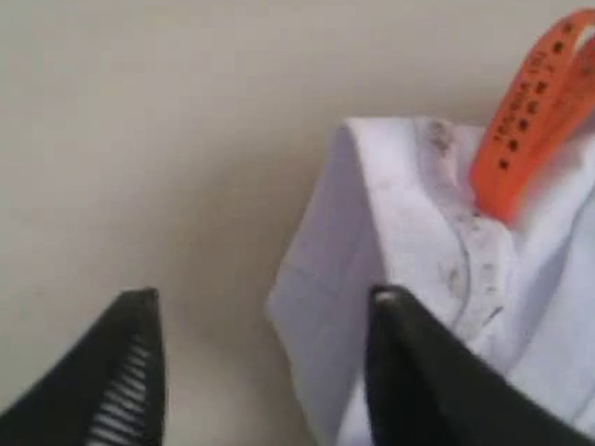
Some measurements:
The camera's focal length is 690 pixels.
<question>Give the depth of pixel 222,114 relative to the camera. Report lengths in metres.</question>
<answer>0.202 metres</answer>
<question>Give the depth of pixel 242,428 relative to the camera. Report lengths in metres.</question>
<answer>0.186 metres</answer>
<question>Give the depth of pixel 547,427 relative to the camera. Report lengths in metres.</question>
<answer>0.079 metres</answer>
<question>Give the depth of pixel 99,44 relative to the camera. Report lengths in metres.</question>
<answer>0.209 metres</answer>
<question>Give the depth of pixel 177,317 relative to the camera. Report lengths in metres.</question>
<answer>0.192 metres</answer>
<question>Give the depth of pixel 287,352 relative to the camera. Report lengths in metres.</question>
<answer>0.186 metres</answer>
